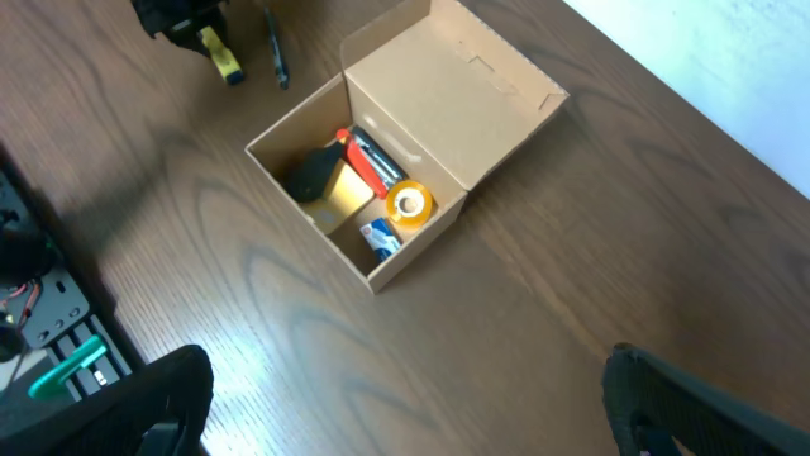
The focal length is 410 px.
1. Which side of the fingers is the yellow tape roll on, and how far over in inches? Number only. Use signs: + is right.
+0.3
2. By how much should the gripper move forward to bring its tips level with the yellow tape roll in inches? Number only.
15.6
